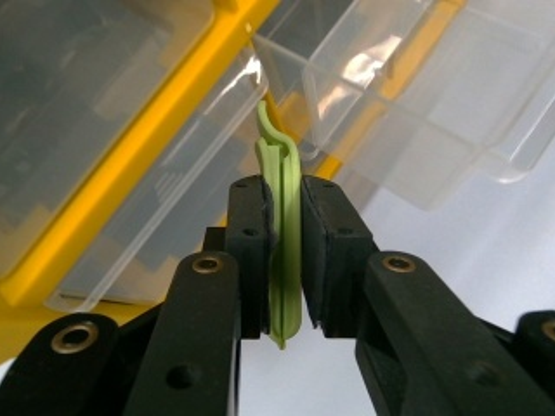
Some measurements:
Of the two, point (91,193) and point (455,255), the farther is point (455,255).
The distance from the camera to point (391,198) is 12.4 inches.
The range from the camera to point (526,189) is 11.7 inches.
Between point (26,387) and point (293,243), the nearer to the camera turns out to be point (26,387).
Point (215,174) has a depth from the camera of 7.1 inches.
The real-world distance between point (391,198) and point (455,255) is approximately 2.6 inches.
